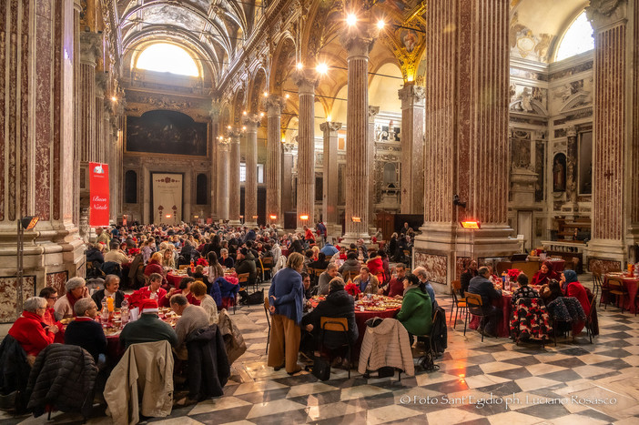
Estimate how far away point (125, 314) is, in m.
4.645
